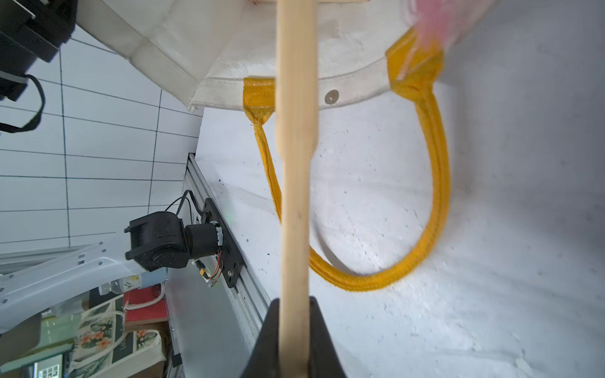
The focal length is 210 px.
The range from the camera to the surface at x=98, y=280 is 34.1 cm.
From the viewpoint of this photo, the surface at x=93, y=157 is 51.0 cm away.
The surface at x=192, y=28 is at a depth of 22.7 cm.
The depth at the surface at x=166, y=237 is 35.2 cm.
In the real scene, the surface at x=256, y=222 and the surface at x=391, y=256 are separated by 22.5 cm, point to point.
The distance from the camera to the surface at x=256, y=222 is 35.5 cm.
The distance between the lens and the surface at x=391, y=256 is 18.8 cm.
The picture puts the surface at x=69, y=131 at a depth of 46.4 cm.
